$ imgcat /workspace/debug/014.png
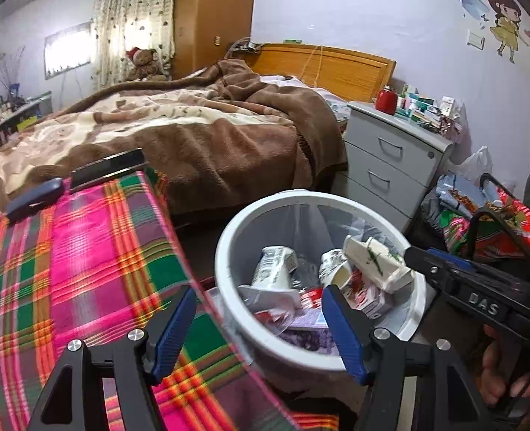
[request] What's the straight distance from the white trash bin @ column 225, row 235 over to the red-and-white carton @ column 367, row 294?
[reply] 18.2 cm
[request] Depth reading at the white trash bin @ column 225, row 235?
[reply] 24.5 cm
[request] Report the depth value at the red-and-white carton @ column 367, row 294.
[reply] 24.6 cm
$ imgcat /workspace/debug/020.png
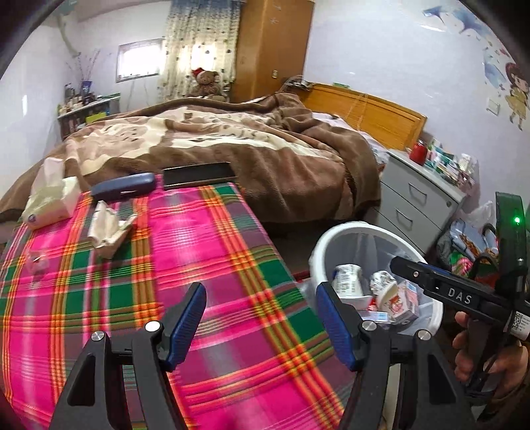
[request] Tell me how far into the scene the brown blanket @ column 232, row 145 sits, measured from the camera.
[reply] 64.3 cm
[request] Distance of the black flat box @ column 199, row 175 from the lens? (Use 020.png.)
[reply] 39.6 cm
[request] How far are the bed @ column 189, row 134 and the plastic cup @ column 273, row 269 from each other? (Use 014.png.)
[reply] 53.0 cm
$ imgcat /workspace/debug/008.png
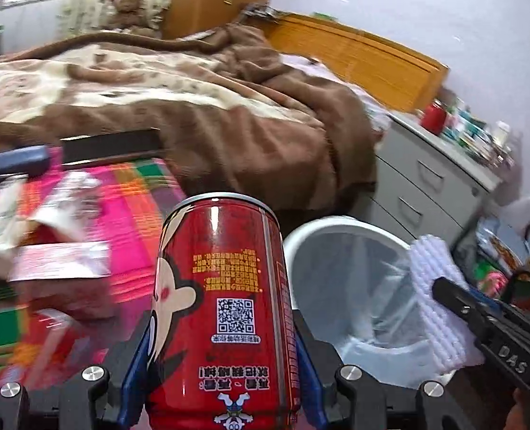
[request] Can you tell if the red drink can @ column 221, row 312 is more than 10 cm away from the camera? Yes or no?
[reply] No
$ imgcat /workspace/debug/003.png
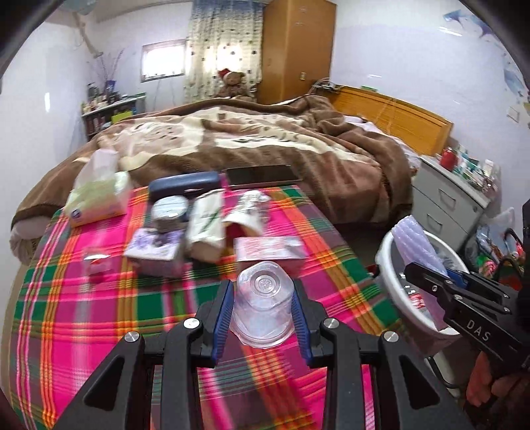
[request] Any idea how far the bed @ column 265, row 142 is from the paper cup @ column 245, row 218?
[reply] 55.2 cm
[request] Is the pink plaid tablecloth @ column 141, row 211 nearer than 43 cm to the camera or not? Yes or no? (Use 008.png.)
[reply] Yes
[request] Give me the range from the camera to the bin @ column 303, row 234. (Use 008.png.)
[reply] 32.9 cm
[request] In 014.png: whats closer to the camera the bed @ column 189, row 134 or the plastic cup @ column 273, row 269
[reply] The plastic cup
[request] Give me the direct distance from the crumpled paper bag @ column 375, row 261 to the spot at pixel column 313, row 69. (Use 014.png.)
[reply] 137.2 cm
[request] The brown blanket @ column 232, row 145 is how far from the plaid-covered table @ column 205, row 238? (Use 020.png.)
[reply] 47.3 cm
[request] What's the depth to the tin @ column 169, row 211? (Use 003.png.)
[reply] 23.8 cm
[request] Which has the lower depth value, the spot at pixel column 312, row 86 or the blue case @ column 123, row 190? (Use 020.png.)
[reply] The blue case @ column 123, row 190
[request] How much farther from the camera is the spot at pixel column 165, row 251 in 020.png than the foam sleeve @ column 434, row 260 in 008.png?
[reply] 3.6 cm
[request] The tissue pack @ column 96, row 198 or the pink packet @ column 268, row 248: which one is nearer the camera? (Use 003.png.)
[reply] The pink packet
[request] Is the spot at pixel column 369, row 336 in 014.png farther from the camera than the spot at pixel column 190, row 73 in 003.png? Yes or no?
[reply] No
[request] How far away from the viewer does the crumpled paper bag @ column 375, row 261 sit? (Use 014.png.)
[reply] 23.3 cm
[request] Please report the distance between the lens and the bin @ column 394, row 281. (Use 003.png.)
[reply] 23.8 cm
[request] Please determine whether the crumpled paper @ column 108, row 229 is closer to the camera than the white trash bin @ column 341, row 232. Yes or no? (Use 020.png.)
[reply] Yes
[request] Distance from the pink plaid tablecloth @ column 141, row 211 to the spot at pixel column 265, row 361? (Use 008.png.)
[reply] 26.3 cm
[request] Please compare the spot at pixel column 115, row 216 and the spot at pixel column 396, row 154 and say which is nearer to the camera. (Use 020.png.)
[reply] The spot at pixel column 115, row 216
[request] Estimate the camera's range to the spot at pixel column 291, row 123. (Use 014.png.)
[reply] 76.7 cm
